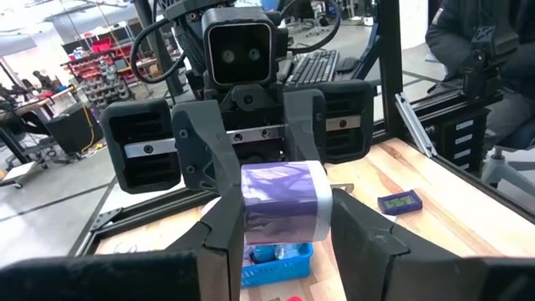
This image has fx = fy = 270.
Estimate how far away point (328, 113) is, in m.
0.201
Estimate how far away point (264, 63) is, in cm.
18.9
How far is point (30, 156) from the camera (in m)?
3.547
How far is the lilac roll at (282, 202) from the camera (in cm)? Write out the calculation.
Real size ≈ 3.1 cm
Edge pixels: (245, 204), (331, 200)
Apparent size = √((331 − 245)² + (204 − 200)²) = 86 px
Distance from the camera = focal length × real size ÷ apparent size = 270 × 3.1 ÷ 86 = 9.7 cm
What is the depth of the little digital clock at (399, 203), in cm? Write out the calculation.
Real size ≈ 6.3 cm
Edge pixels: (380, 208), (419, 199)
Apparent size = √((419 − 380)² + (208 − 199)²) = 40 px
Distance from the camera = focal length × real size ÷ apparent size = 270 × 6.3 ÷ 40 = 42.5 cm
